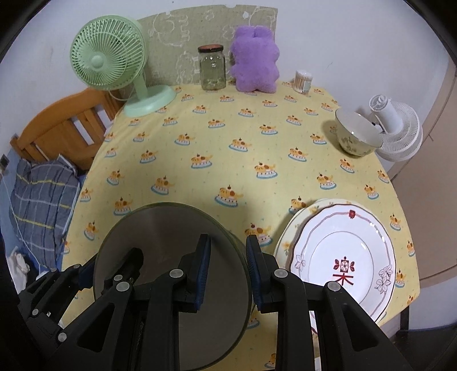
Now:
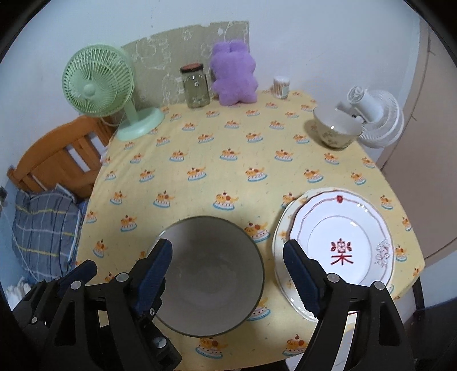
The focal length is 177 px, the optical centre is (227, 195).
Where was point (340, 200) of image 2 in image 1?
[352, 216]
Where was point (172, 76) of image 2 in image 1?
[189, 55]
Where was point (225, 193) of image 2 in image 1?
[229, 187]
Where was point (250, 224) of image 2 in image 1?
[253, 226]
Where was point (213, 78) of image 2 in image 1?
[232, 62]
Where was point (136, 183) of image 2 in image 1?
[136, 164]
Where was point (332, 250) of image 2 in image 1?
[334, 268]
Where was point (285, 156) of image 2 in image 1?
[299, 156]
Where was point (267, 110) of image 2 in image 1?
[285, 103]
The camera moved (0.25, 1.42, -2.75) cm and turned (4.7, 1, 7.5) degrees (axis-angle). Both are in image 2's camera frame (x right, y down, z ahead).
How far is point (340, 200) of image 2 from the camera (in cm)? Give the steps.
Match in image 1: (352, 216)
Lens distortion: too large to triangulate
Depth ≈ 22.8 cm
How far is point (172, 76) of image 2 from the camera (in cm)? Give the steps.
Match in image 1: (189, 55)
Lens distortion: too large to triangulate
Depth ≈ 47.8 cm
